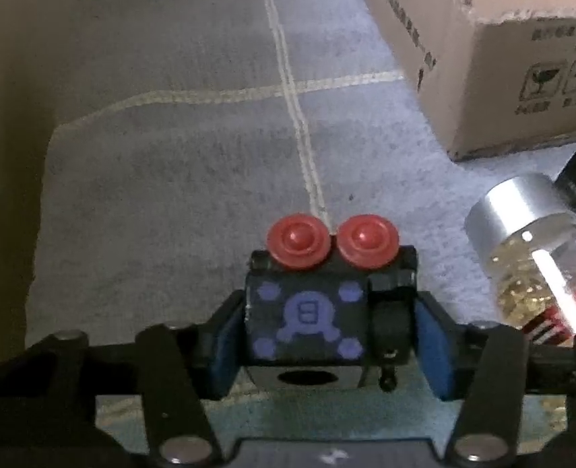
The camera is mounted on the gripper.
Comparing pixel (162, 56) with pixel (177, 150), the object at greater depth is pixel (162, 56).
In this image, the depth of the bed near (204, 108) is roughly 0.24 m.
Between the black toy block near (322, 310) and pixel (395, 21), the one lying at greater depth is pixel (395, 21).
